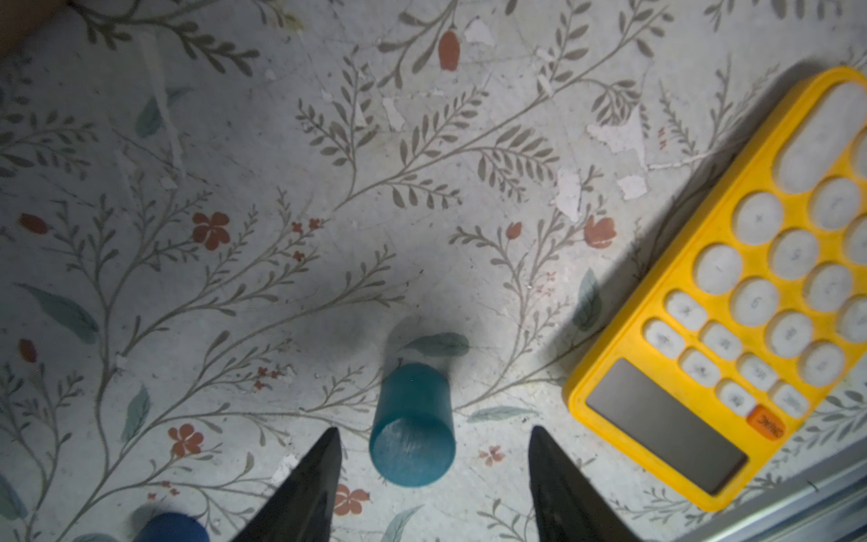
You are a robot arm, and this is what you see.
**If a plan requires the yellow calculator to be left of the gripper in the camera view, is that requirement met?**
no

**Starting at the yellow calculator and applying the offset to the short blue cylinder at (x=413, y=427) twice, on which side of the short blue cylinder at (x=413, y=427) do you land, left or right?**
left

